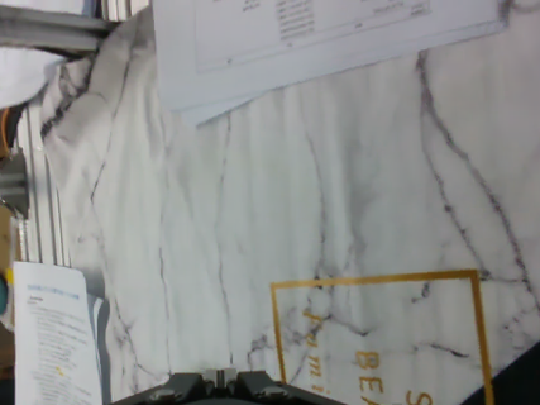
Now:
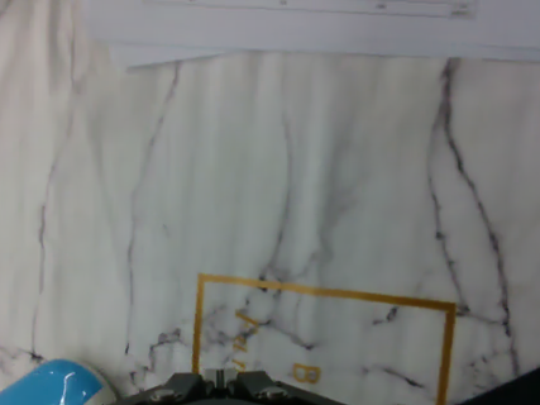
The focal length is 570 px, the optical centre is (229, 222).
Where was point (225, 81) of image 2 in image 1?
[261, 119]
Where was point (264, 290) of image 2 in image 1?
[321, 288]
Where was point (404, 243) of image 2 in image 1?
[420, 222]
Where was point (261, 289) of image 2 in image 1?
[318, 287]
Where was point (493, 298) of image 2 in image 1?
[508, 257]
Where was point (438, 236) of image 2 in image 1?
[446, 208]
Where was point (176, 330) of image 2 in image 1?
[263, 336]
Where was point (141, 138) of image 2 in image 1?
[213, 180]
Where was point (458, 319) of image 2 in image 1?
[482, 284]
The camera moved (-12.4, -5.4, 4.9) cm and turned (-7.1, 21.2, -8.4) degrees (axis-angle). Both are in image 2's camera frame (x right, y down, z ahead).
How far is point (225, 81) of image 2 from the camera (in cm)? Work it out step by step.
In image 1: (261, 119)
Lens distortion: small
Without the rotation = (261, 119) rotated by (7.1, -21.2, 8.4) degrees = (64, 27)
Parallax in x = 64 - 225 = -161 px
Pixels from centre = 64 - 229 = -165 px
Depth = (focal length * move right - pixels from centre * move ahead) / parallax = (570 * (-12.4) - (-165) * 4.9) / (-161) = (-7068 - (-808.5)) / (-161) = -6259.5 / (-161) = 38.9 cm
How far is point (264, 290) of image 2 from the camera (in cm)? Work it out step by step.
In image 1: (321, 288)
Lens distortion: small
Without the rotation = (321, 288) rotated by (7.1, -21.2, 8.4) degrees = (103, 214)
Parallax in x = 103 - 264 = -161 px
Pixels from centre = 103 - 229 = -126 px
Depth = (focal length * move right - pixels from centre * move ahead) / parallax = (570 * (-12.4) - (-126) * 4.9) / (-161) = (-7068 - (-617.4)) / (-161) = -6450.6 / (-161) = 40.1 cm
